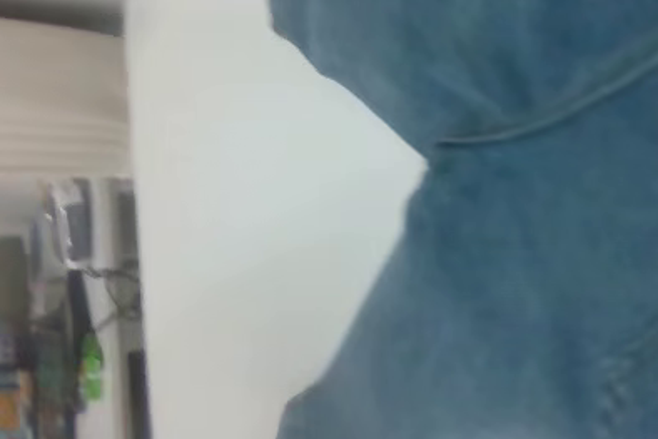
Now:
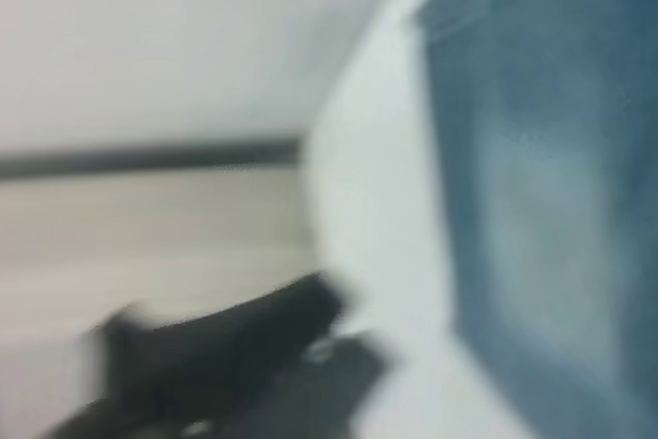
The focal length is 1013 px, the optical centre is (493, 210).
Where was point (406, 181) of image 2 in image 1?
[225, 21]
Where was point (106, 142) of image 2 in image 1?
out of view
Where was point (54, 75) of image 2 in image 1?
out of view
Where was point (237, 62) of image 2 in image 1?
out of view
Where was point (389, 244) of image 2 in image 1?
[198, 94]
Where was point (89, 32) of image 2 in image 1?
out of view
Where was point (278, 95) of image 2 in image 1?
out of view
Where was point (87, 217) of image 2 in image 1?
out of view
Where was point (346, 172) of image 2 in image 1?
[157, 32]
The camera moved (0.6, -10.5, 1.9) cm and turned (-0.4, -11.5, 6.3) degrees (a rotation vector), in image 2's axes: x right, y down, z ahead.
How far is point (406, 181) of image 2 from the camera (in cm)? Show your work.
Match in image 1: (225, 21)
Lens distortion: small
Without the rotation = (225, 21) rotated by (0.4, 11.5, -6.3) degrees = (415, 39)
Shift in y = 39 - 181 = -142 px
Pixels from centre = 39 - 210 = -171 px
Depth = (focal length * move down - pixels from centre * move ahead) / shift = (1013 * (-10.5) - (-171) * 1.9) / (-142) = (-10636.5 - (-324.9)) / (-142) = -10311.6 / (-142) = 72.6 cm
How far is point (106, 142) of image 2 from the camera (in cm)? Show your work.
Match in image 1: out of view, so can't triangulate
Depth: about 104.6 cm
